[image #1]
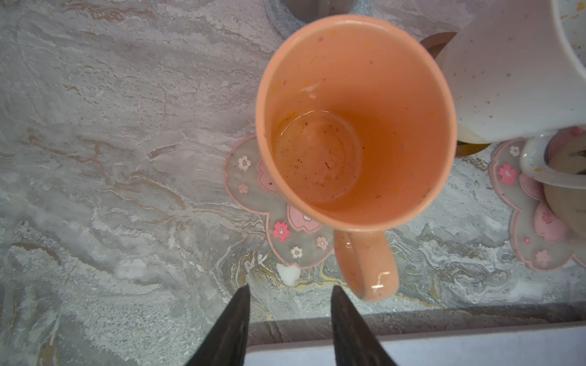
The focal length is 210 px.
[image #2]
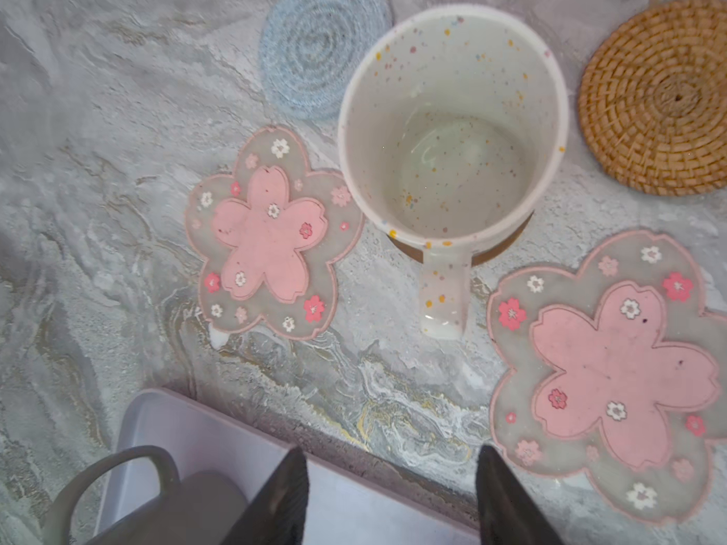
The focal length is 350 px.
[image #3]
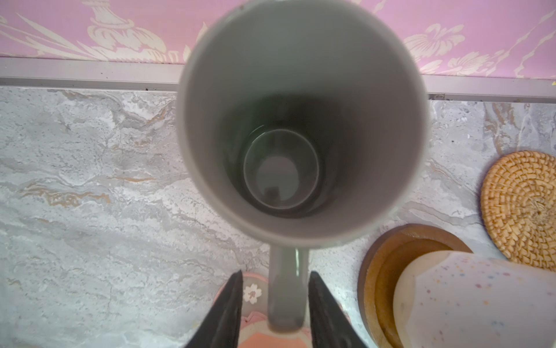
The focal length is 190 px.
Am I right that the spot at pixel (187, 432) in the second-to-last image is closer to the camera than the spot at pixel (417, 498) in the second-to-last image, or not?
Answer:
No
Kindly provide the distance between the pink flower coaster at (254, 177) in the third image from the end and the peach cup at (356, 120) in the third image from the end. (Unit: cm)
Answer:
9.6 cm
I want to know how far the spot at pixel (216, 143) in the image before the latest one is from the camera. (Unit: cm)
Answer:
29.8 cm
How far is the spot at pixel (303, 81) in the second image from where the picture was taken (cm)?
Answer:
26.5 cm
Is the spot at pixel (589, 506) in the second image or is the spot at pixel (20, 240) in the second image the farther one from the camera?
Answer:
The spot at pixel (20, 240) in the second image
